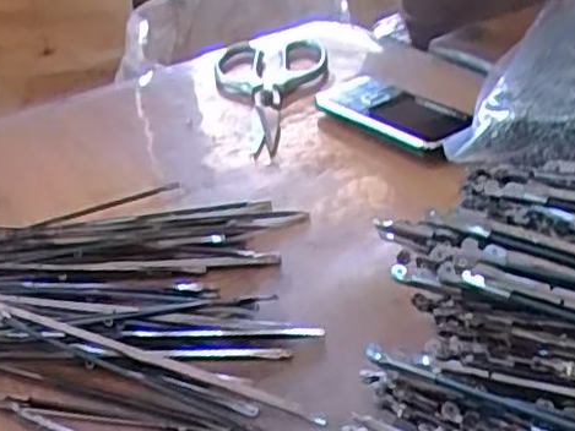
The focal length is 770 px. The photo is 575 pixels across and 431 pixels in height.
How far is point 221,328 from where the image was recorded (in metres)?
0.375

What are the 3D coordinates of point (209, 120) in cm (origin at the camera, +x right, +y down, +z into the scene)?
(-5.9, -7.1, 57.7)

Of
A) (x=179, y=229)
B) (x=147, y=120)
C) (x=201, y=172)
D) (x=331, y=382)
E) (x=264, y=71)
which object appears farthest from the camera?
(x=264, y=71)

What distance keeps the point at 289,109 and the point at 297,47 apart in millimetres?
127

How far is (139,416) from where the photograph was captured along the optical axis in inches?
13.33

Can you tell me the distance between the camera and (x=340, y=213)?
18.64 inches

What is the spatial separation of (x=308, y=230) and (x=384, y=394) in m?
0.159

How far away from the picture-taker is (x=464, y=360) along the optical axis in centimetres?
28.4

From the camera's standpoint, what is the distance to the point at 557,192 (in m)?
0.334

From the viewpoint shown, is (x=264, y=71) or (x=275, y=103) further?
(x=264, y=71)

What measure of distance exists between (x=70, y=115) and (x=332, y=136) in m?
0.218

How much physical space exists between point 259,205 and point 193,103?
160 mm

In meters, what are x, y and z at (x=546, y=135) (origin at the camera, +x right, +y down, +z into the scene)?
(0.156, -0.048, 0.469)

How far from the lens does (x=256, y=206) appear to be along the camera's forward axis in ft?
1.588

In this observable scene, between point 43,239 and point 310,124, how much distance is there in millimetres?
229

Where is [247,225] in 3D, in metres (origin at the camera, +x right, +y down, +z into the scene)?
(-0.024, 0.006, 0.458)

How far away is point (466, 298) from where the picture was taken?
0.296 meters

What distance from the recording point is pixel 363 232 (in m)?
0.449

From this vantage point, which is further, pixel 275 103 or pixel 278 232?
pixel 275 103

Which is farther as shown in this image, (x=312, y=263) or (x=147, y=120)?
(x=147, y=120)

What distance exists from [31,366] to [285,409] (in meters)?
0.128

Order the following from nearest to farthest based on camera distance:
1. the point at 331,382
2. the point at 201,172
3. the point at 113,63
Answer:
1. the point at 331,382
2. the point at 201,172
3. the point at 113,63

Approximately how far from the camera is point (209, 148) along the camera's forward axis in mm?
559
